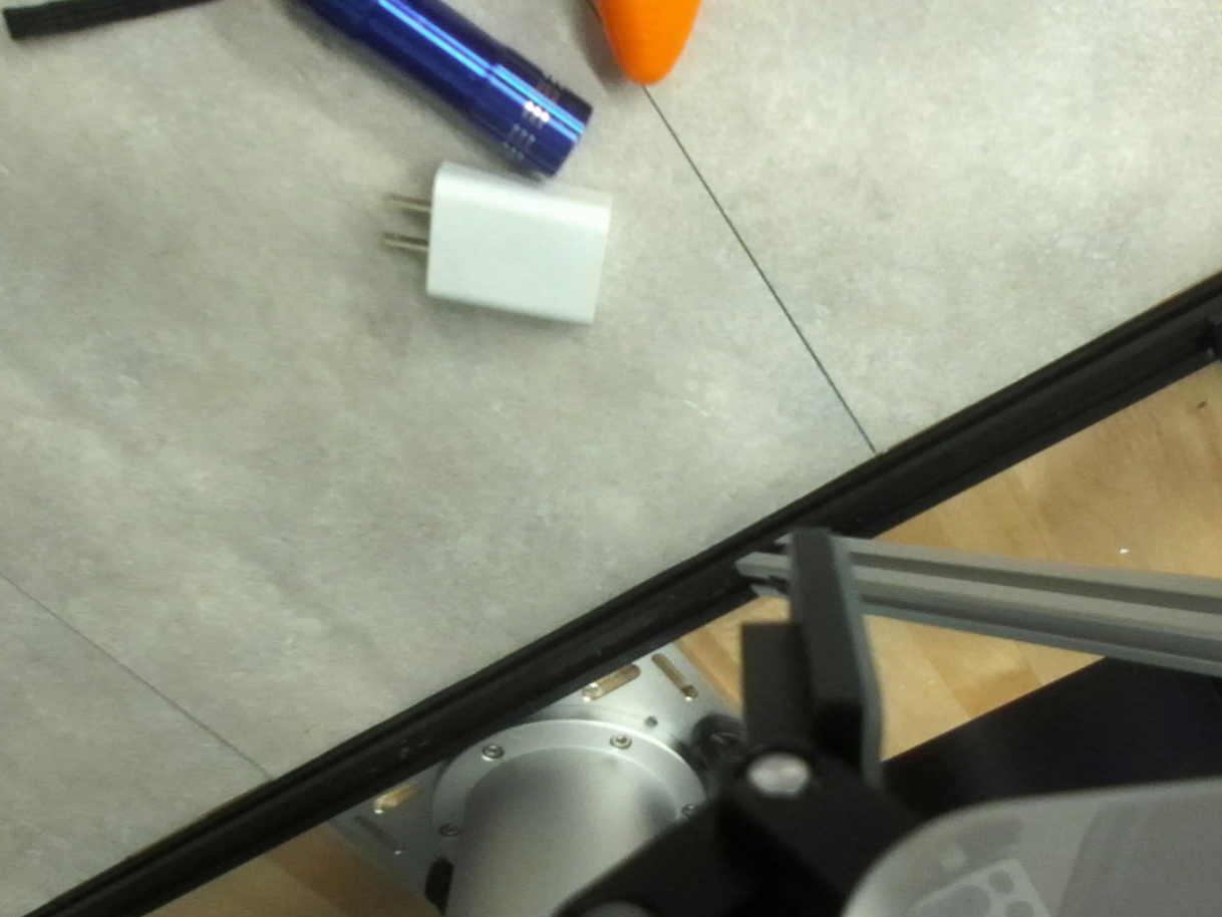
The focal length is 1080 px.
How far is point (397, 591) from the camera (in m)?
0.425
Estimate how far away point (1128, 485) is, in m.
0.424
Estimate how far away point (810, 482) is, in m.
0.410
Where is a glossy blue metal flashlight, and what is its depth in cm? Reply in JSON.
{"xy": [545, 99], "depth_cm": 30.8}
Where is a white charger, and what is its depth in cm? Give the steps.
Location: (512, 246)
Opposite edges: (483, 305), (507, 177)
Size in the image = √((507 − 483)² + (305 − 177)²) = 130 px
Real size ≈ 3.9 cm
Depth = focal length × real size ÷ size in the image = 1080 × 3.9 ÷ 130 = 32.4 cm
